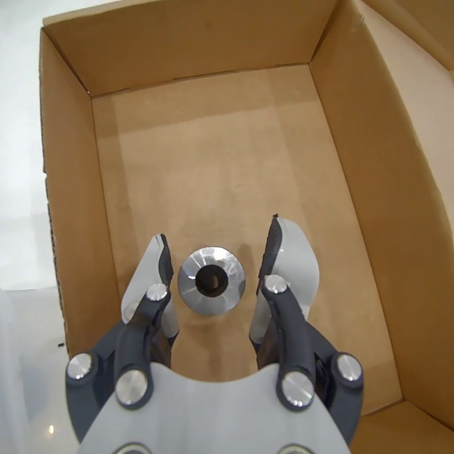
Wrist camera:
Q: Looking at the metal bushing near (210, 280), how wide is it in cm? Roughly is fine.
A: 4 cm.
